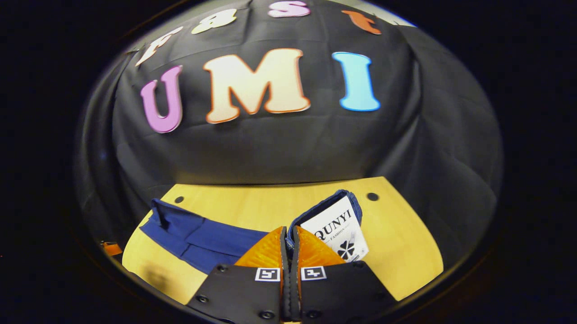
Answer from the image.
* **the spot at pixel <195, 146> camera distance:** 46.4 centimeters
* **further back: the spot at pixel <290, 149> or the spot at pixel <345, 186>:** the spot at pixel <345, 186>
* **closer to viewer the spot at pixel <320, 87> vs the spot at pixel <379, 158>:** the spot at pixel <320, 87>
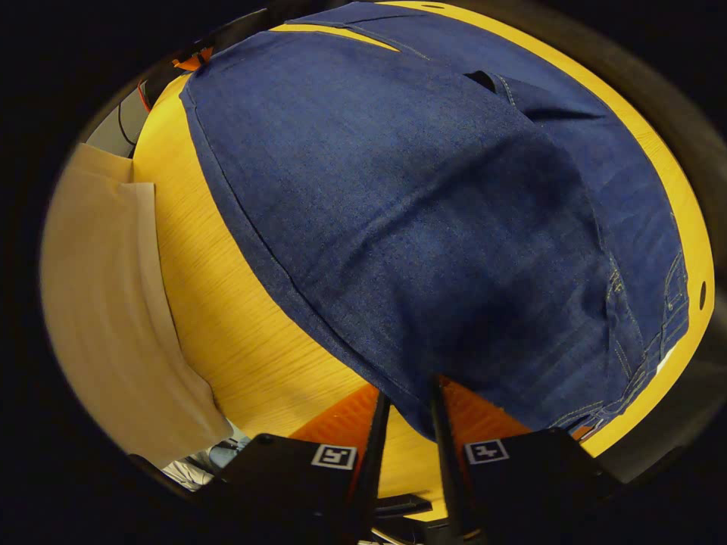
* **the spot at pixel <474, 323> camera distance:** 9.5 centimeters
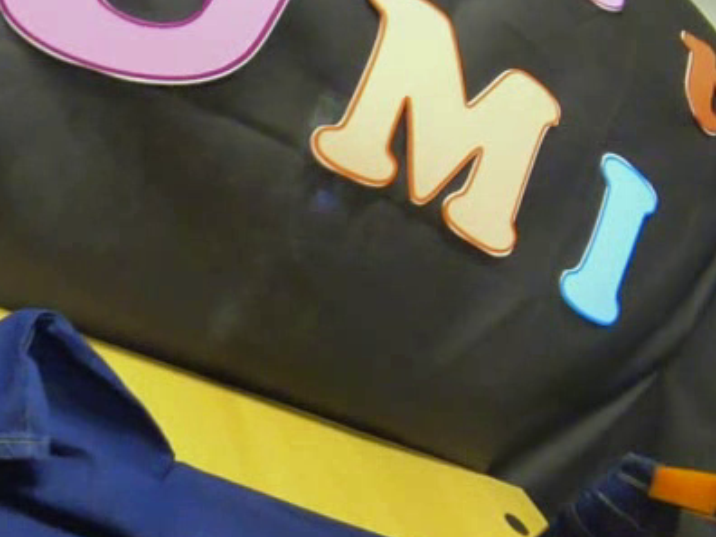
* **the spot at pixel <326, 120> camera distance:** 60.9 centimeters
